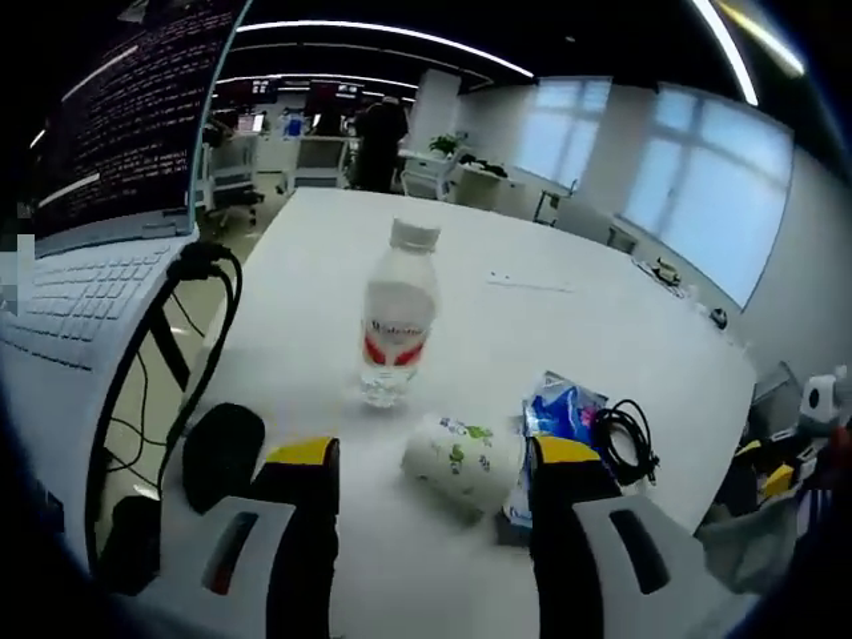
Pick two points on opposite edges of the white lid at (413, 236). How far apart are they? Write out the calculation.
Actual size: about 2.9 cm
Edge pixels: (392, 232), (436, 242)
Size in pixels = sqrt((436 - 392)^2 + (242 - 232)^2) = 45 px
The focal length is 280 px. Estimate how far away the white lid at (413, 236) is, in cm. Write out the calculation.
Distance = focal length * actual size / size in pixels = 280 * 2.9 / 45 = 18.0 cm
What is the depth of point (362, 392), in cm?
25.6
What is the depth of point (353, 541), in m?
0.15
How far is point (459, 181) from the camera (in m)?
3.25
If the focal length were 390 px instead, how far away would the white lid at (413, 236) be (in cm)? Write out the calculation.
Distance = focal length * actual size / size in pixels = 390 * 2.9 / 45 = 25.1 cm
